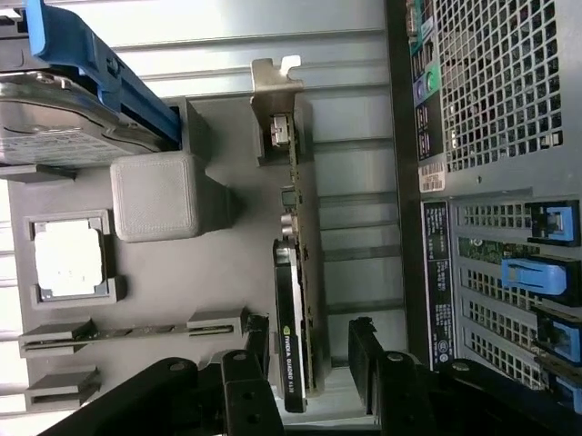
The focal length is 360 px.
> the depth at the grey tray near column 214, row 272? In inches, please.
about 10.1 in
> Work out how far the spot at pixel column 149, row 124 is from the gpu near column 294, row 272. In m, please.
about 0.102 m
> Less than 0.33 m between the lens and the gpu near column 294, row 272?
yes
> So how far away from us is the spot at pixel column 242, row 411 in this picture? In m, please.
about 0.076 m
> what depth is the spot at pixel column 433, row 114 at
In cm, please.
about 21.7 cm
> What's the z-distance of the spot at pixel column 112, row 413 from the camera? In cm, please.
about 7.6 cm
